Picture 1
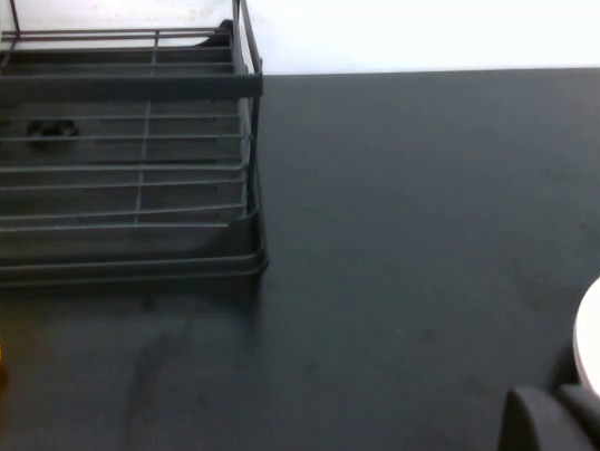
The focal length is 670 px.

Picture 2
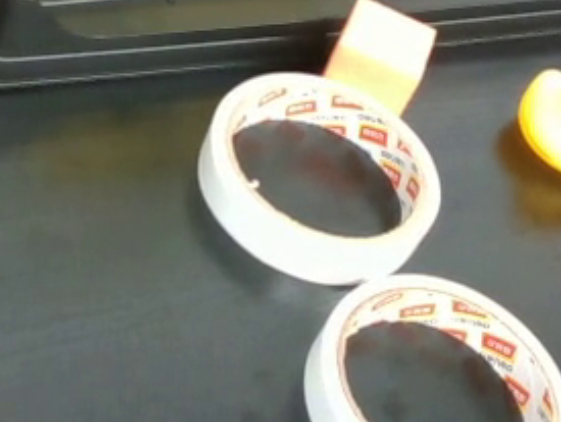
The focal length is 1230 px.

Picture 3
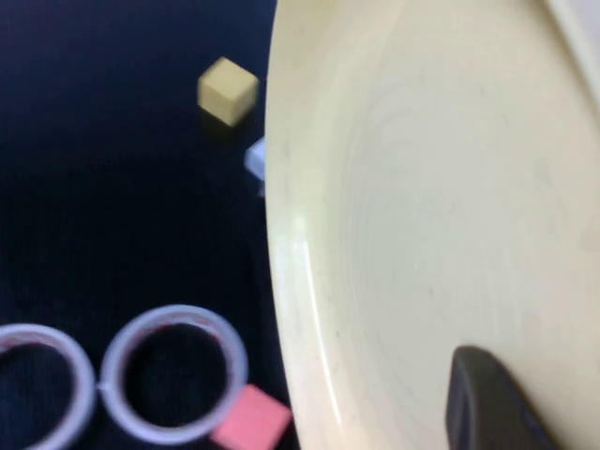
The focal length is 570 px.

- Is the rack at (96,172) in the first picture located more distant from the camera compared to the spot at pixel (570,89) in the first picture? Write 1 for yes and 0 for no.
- 0
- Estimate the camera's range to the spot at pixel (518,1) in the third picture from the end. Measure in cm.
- Looks like 65.1 cm.
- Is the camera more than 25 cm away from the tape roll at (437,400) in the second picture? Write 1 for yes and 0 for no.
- 1
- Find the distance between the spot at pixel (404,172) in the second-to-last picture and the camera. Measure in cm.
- That's 50.5 cm.
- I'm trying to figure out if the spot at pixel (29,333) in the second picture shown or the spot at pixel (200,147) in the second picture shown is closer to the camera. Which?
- Pretty sure it's the spot at pixel (29,333) in the second picture shown.
